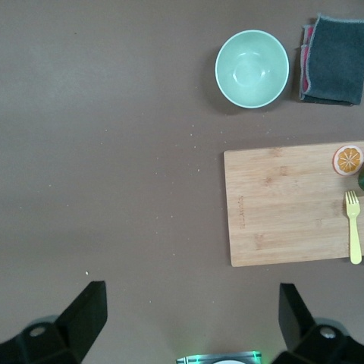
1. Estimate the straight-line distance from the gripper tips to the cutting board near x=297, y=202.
About 43.9 centimetres.
